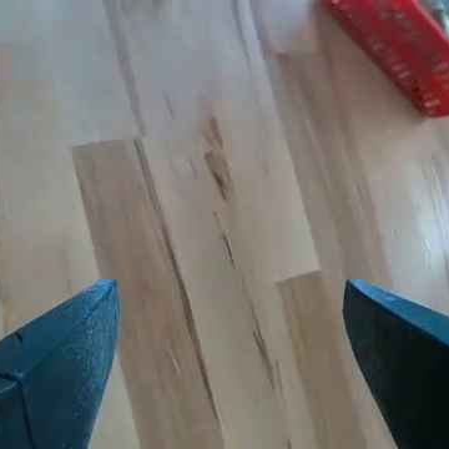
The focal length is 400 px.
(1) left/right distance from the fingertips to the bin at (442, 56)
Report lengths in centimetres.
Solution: Centering the tool tip on the bin at (442, 56) calls for a sideways translation of 14.0 cm right.
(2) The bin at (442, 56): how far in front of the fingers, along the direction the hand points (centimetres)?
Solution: Along where the gripper points, the separation between its tips and the bin at (442, 56) is 17.3 cm.
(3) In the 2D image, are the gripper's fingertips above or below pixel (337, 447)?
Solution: The gripper's fingertips appear above pixel (337, 447) in the 2D image.
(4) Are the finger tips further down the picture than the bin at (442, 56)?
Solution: Yes.
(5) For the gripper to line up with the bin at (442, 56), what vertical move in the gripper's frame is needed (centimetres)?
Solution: Relative to where the jaws point in the wrist view, the bin at (442, 56) is 6.7 cm up.
